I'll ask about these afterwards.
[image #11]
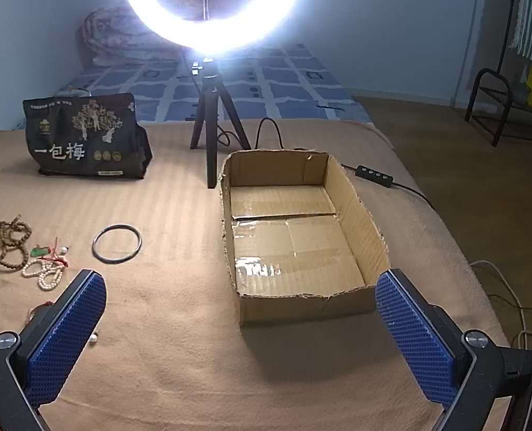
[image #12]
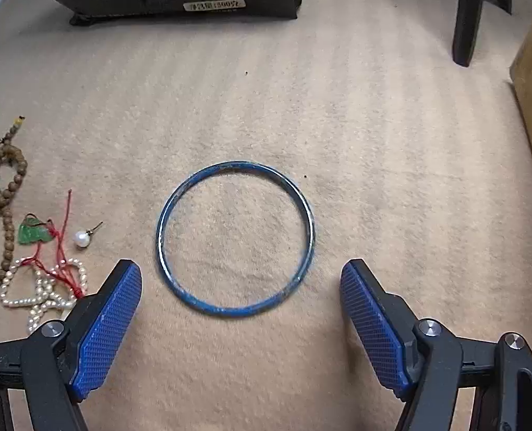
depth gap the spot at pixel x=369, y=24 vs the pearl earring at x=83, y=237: 0.04 m.
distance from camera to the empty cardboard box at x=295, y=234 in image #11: 0.44 m.
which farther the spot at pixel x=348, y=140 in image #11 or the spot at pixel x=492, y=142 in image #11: The spot at pixel x=492, y=142 in image #11.
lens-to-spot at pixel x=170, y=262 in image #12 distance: 0.14 m.
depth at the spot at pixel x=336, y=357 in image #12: 0.12 m.
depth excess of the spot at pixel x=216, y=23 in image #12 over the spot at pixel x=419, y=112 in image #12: 0.05 m.
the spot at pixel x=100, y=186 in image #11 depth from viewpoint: 0.49 m.
